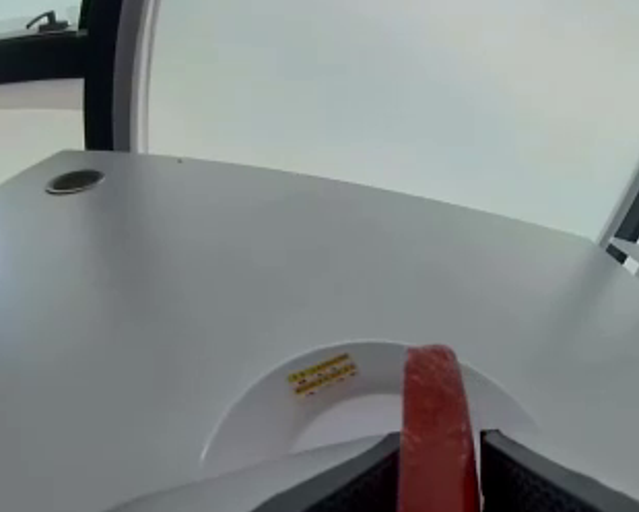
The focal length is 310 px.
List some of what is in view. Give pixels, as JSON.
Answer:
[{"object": "plate", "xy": [320, 378]}]

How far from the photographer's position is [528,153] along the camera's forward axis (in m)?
0.742

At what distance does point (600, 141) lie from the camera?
69.1cm

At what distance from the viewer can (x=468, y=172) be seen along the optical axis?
2.580 ft

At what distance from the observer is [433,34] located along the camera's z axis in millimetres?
617

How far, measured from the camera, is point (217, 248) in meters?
0.283

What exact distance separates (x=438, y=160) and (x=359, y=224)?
21.45 inches

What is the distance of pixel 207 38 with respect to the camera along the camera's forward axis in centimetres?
65.3

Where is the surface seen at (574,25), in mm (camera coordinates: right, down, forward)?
(598, -655, 541)

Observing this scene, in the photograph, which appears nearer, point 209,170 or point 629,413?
point 629,413

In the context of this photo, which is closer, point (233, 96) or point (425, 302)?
point (425, 302)

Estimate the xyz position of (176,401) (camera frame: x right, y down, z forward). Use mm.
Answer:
(-80, 73, 164)

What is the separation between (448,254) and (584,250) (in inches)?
11.97

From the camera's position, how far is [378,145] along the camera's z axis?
0.764 metres

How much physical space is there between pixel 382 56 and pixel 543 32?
0.431 m

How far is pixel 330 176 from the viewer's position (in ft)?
2.641

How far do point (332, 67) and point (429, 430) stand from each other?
76.5cm

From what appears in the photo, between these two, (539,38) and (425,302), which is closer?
(425,302)
